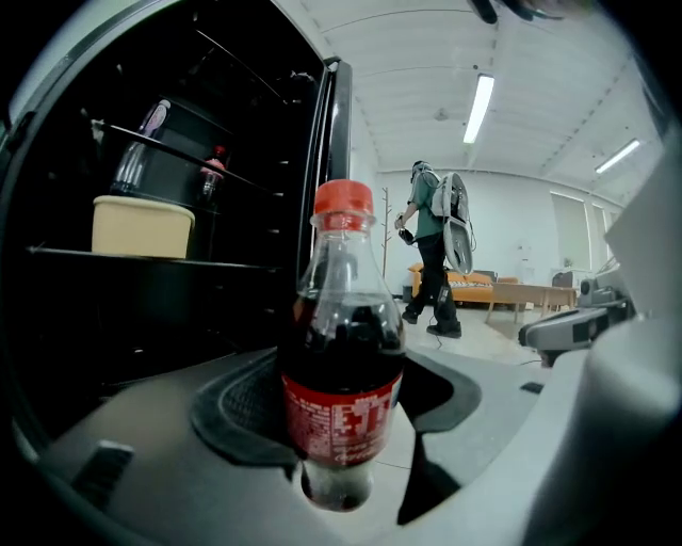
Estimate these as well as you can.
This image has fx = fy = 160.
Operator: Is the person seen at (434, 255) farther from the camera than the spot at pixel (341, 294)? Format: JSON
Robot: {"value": true}
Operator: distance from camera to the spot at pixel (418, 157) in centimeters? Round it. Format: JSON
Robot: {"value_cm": 275}
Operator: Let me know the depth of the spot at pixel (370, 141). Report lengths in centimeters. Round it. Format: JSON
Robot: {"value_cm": 245}
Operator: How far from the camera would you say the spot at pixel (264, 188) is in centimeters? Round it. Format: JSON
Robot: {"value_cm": 28}
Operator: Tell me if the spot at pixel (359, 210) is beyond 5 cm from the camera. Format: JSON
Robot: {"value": true}
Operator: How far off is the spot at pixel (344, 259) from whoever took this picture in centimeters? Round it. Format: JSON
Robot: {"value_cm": 10}
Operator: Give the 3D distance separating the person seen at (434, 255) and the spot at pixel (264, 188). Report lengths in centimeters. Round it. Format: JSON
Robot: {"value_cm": 132}
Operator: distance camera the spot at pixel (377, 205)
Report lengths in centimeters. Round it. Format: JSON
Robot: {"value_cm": 318}
